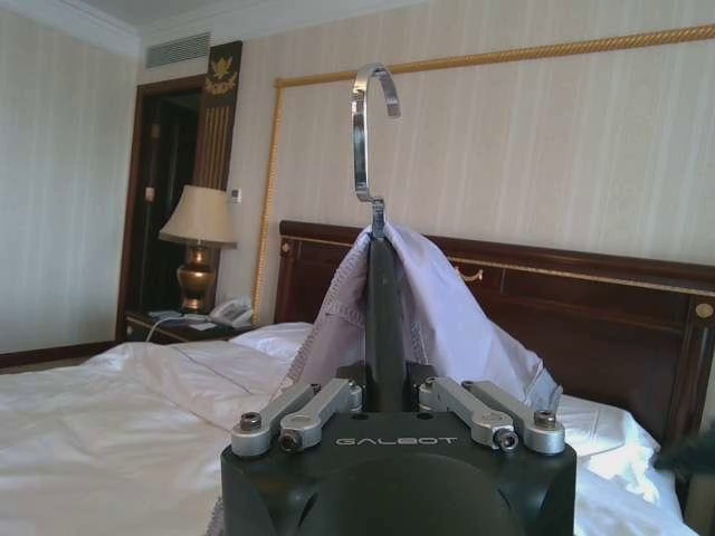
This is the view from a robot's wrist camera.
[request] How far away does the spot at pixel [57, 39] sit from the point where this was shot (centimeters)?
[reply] It's 296 centimeters away.
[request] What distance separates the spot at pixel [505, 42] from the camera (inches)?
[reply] Estimated at 73 inches.
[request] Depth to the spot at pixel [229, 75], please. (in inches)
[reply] Depth: 109 inches.
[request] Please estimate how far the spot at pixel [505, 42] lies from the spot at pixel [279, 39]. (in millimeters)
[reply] It comes to 1358 millimeters.
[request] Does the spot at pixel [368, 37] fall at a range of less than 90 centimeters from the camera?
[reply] No
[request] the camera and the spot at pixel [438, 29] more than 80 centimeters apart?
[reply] Yes
